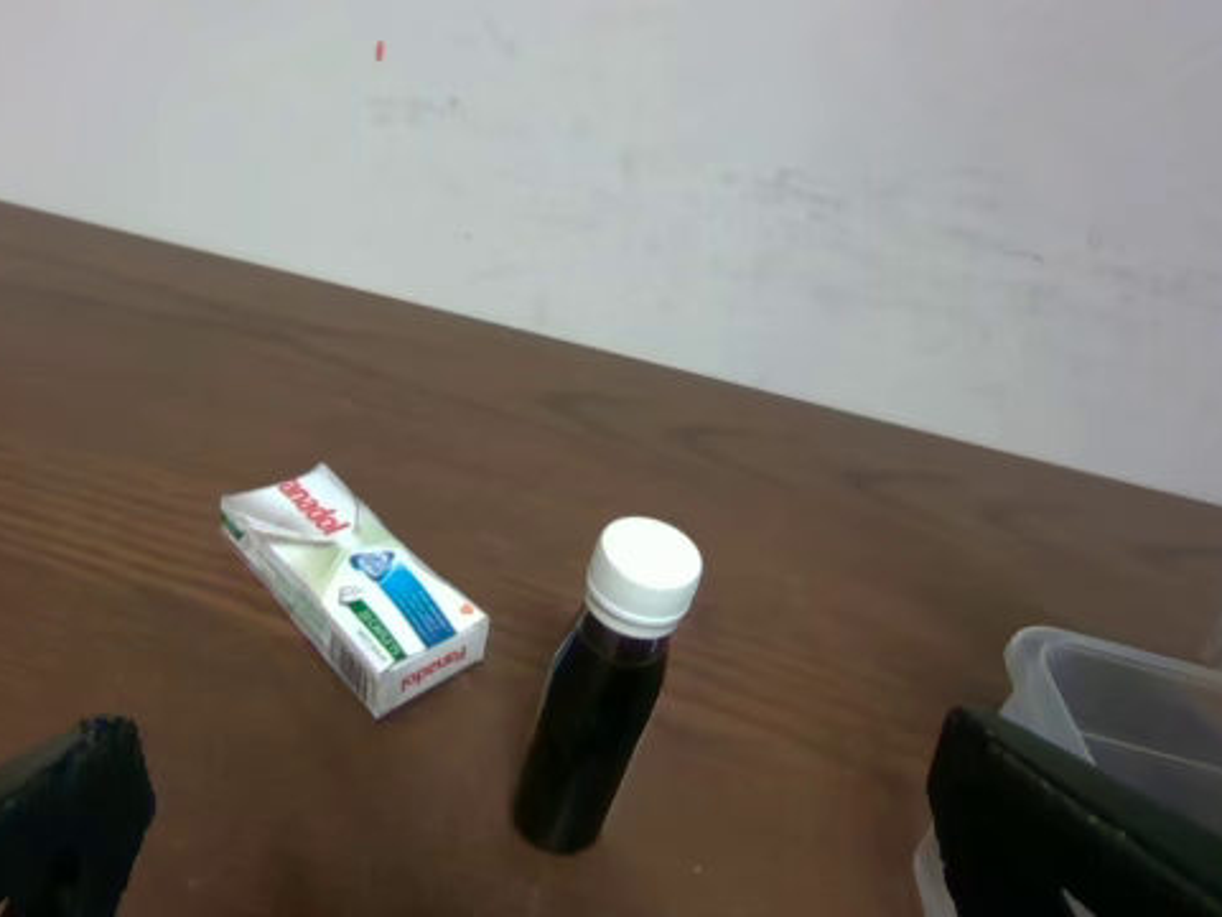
How wide does the hand have to open to take the smooth white Panadol packet at (x=393, y=625) (cm)? Answer: Around 4.9 centimeters, I'd say.
Camera-to-smooth white Panadol packet at (x=393, y=625) range (cm)? Answer: It's roughly 29.5 centimeters from the lens.
Do you know how wide the white cap at (x=647, y=559) is (cm)? Answer: Just about 2.8 centimeters.
Checking: how far is the white cap at (x=647, y=559) from my camera right now (cm)? Answer: It's about 22.2 centimeters away.
Quick check: how far is the smooth white Panadol packet at (x=393, y=625) from the white cap at (x=647, y=559) (cm)? Answer: approx 11.2 centimeters
